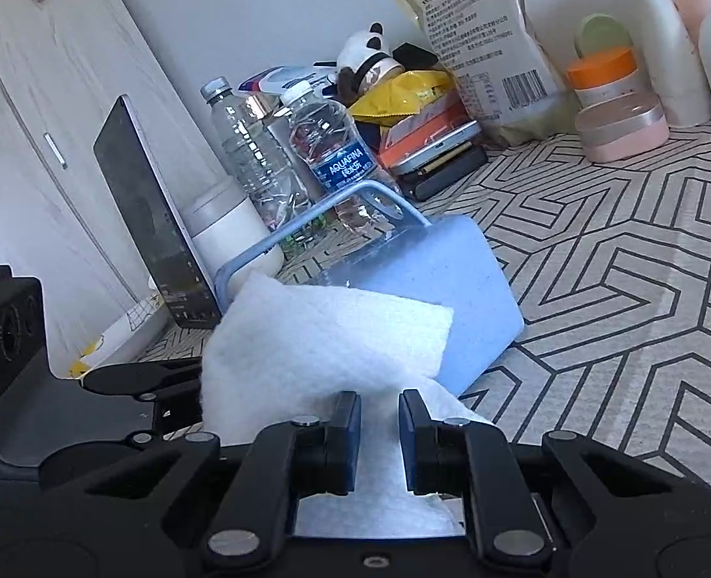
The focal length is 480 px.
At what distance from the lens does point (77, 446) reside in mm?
140

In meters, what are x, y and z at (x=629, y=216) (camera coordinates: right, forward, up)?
(0.153, 0.237, 0.041)

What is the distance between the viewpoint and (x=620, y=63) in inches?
12.71

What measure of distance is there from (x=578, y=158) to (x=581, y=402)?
250mm

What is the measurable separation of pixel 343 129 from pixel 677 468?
15.25 inches

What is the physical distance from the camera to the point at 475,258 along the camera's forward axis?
19.3 cm

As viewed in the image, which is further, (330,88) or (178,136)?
(178,136)

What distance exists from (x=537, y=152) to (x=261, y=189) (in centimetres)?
28.7

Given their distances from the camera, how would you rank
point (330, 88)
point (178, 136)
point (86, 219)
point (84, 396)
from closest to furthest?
point (84, 396) < point (330, 88) < point (86, 219) < point (178, 136)

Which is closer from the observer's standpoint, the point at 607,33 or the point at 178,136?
the point at 607,33

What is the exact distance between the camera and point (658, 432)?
0.129 meters

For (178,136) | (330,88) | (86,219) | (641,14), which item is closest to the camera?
(641,14)

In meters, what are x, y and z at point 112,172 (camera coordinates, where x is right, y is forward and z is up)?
(-0.270, 0.476, 0.129)

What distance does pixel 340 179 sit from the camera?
43.7cm

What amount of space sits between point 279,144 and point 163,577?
50.4cm

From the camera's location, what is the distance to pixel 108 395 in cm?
18.8

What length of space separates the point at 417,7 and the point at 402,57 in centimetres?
11.5

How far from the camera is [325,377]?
0.467 ft

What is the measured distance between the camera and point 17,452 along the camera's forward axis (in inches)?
4.93

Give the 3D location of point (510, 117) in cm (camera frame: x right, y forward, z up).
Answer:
(14.3, 41.3, 16.0)

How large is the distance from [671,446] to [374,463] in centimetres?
9.4

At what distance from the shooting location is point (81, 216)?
933 millimetres

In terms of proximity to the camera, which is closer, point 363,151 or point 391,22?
point 363,151
